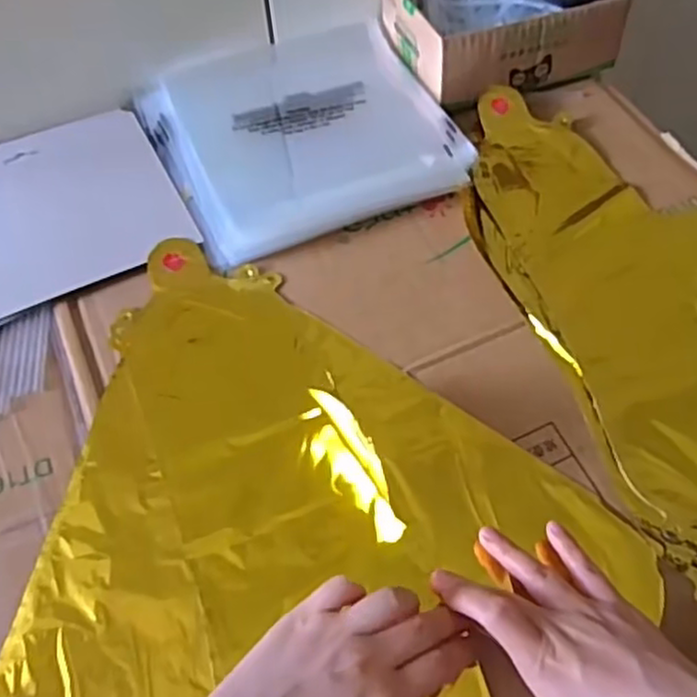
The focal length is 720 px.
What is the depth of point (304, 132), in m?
0.593
